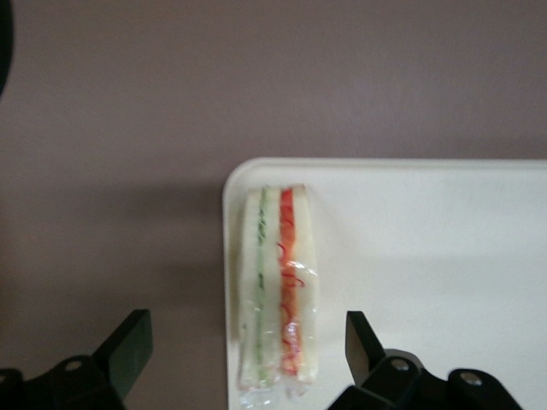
The camera's distance to point <132, 57> is greater than its distance to the sandwich at pixel <277, 295> by 2.1 in.
Relative to the camera, point <355, 38> sits at a depth of 10.3 in.
Point <261, 136> has a depth from the camera of 10.8 in.
Point <275, 72> sits 10.5 in from the camera.
From the viewpoint of this photo, point <53, 259> is 11.7 in away.
